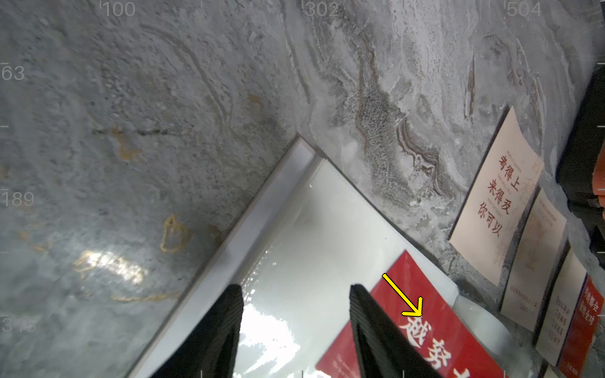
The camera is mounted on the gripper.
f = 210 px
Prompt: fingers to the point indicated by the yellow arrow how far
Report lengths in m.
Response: Approximately 0.11 m.

